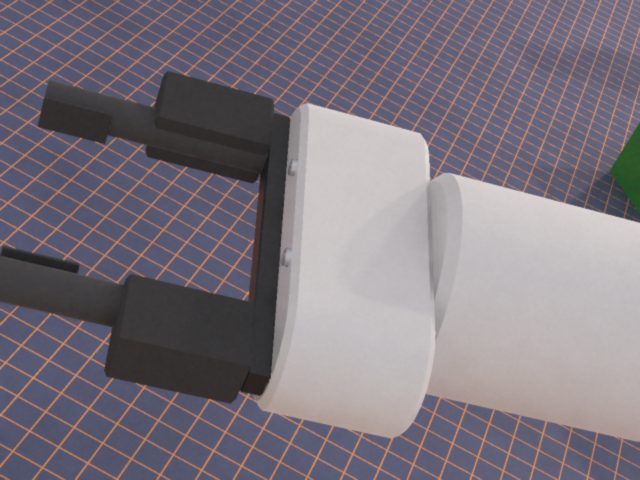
The surface at (97, 288) is at a depth of 0.321 m.
The surface at (146, 338) appears at a camera distance of 0.312 m.
Straight-line distance, the surface at (97, 288) to the surface at (248, 103): 0.086 m.
From the viewpoint of this photo, the surface at (201, 367) is 0.317 m away.
The distance from the camera to the surface at (571, 195) is 0.729 m.
Measured from the camera, the surface at (33, 439) sits behind the surface at (248, 103) by 0.067 m.
In camera coordinates, the surface at (266, 223) has a depth of 0.356 m.
As the crow flies, the surface at (146, 338) to the surface at (201, 367) is 0.016 m.
